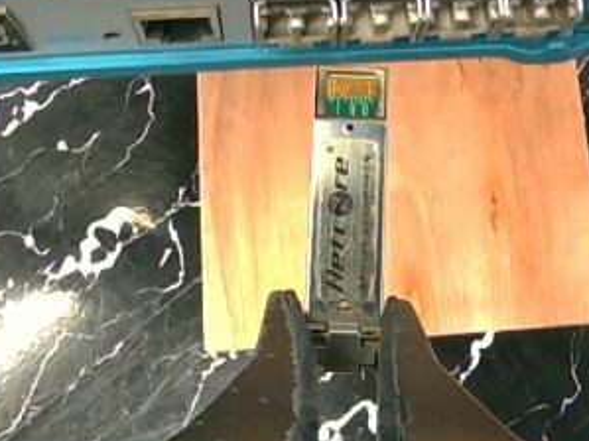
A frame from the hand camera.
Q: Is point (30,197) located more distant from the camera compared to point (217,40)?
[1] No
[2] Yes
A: 2
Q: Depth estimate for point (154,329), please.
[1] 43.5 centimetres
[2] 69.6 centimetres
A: 1
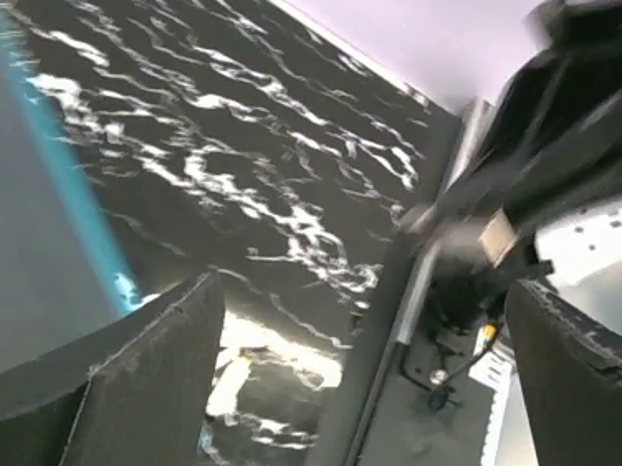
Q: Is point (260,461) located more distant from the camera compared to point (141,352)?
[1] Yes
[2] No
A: 1
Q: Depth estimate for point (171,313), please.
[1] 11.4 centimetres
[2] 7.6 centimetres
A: 1
